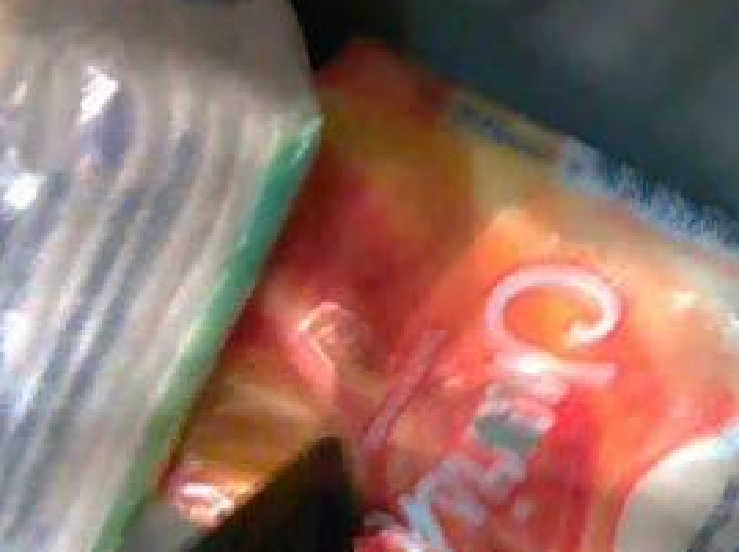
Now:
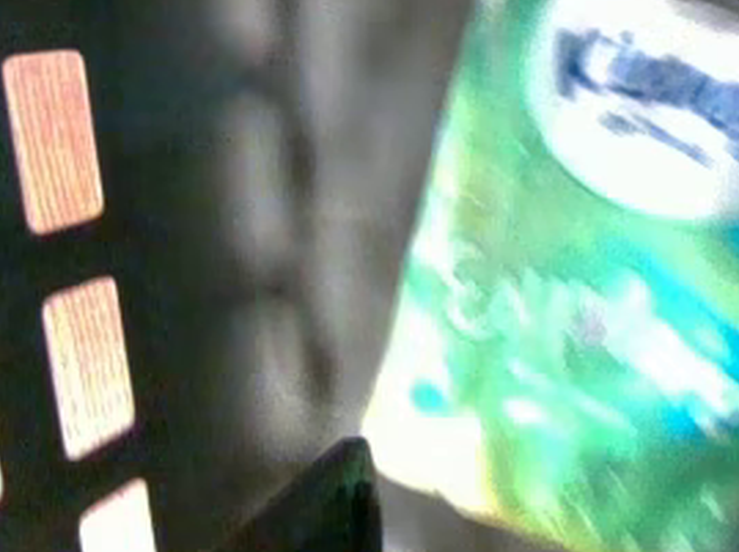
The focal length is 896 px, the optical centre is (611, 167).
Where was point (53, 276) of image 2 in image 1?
out of view
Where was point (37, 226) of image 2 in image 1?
out of view
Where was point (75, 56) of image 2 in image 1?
out of view
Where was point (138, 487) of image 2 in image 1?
out of view
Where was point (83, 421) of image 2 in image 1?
out of view
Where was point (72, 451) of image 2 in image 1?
out of view
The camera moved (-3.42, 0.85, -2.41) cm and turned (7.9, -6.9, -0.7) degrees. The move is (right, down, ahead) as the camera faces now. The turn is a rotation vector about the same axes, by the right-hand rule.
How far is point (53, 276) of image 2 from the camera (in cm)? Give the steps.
Match in image 1: out of view, so can't triangulate
Estimated depth ≈ 12.9 cm
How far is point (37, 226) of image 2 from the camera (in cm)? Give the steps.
Match in image 1: out of view, so can't triangulate
Estimated depth ≈ 12.6 cm
